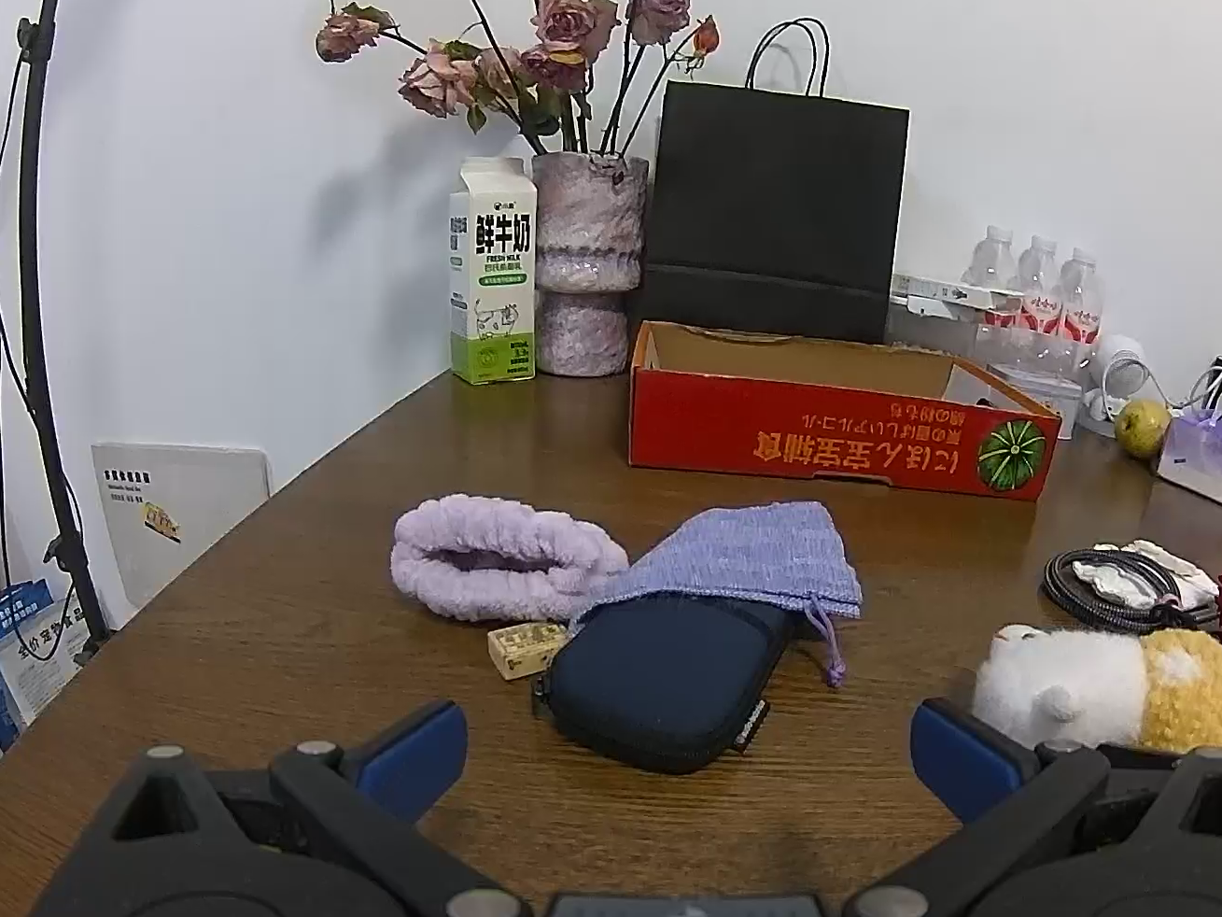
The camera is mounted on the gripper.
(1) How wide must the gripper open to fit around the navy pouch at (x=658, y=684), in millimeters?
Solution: 73 millimeters
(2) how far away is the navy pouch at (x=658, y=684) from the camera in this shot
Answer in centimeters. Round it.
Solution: 23 centimeters
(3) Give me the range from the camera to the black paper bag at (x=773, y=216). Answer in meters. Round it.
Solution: 0.65 meters
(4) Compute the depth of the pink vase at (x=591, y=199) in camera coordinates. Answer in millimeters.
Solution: 633 millimeters
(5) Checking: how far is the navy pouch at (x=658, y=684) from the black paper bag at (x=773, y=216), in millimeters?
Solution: 563 millimeters
